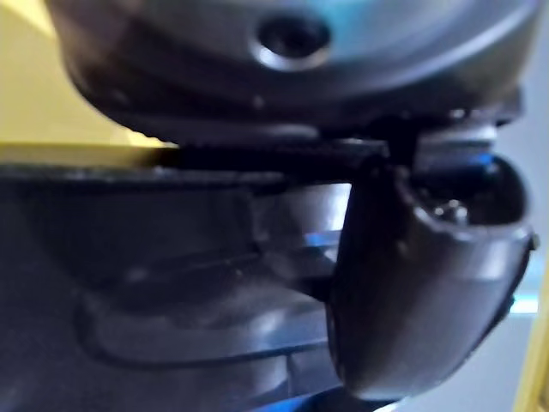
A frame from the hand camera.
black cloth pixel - not in the image
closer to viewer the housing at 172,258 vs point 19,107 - the housing at 172,258
